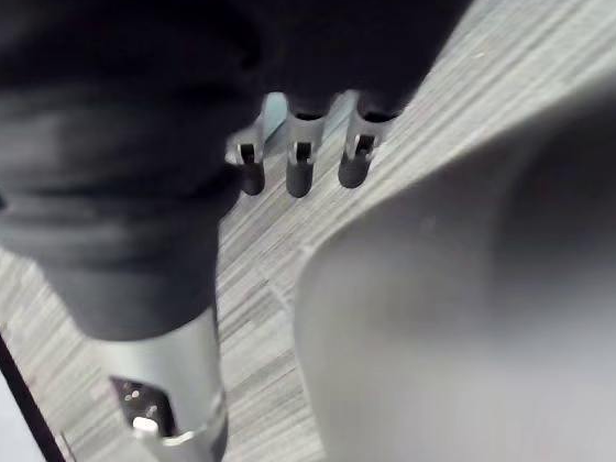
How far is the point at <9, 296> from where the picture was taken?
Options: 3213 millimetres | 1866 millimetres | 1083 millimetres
1083 millimetres
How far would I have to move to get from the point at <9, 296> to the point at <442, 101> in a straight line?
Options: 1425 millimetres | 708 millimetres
1425 millimetres
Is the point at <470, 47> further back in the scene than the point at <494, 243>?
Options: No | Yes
Yes
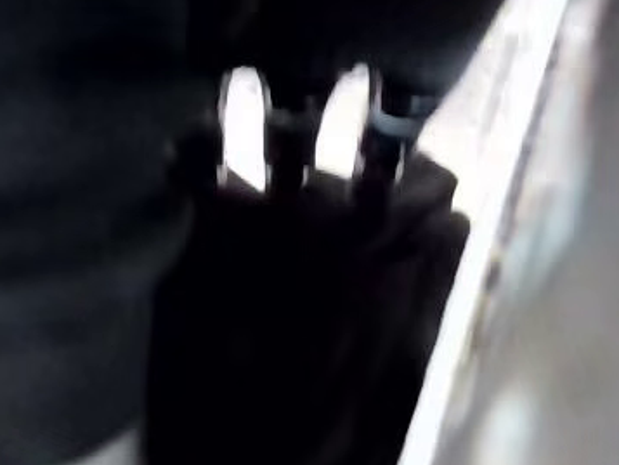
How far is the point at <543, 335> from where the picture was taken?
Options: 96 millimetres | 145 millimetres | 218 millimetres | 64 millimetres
96 millimetres
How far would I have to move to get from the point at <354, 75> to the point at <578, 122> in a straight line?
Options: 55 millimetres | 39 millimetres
55 millimetres
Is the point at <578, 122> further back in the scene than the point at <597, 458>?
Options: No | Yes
Yes
